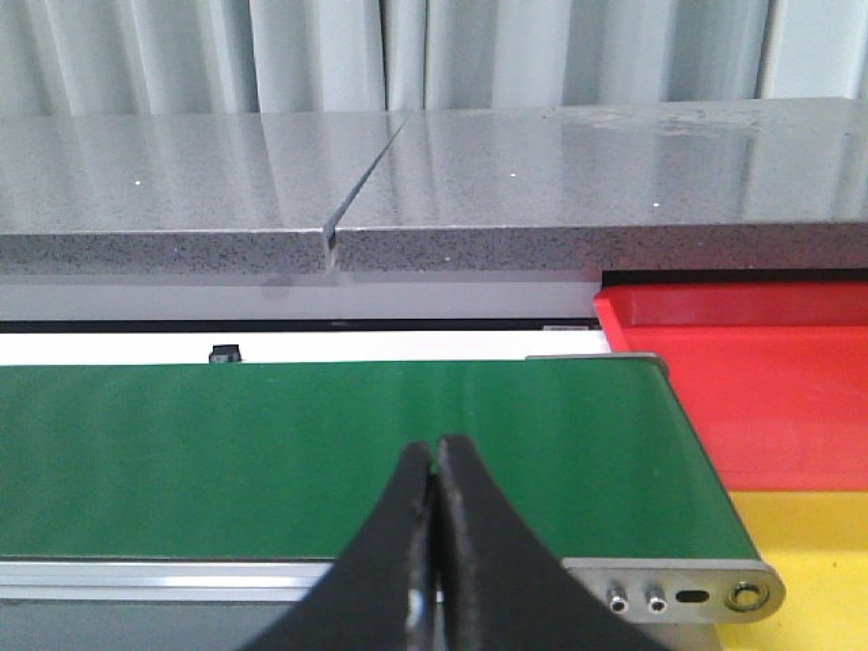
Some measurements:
Operator: Where is the yellow tray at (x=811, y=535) vertically relative to where my hand is pointing, in the wrist camera image in centimeters? Tell me briefly.
Robot: Go 15.0 cm down.
Operator: Tell me whether the jaws would still fall short of the yellow tray once pushed 13 cm along their axis. True or false?
Robot: true
Operator: The yellow tray is to the right of the end effector, true? True or false?
Robot: true
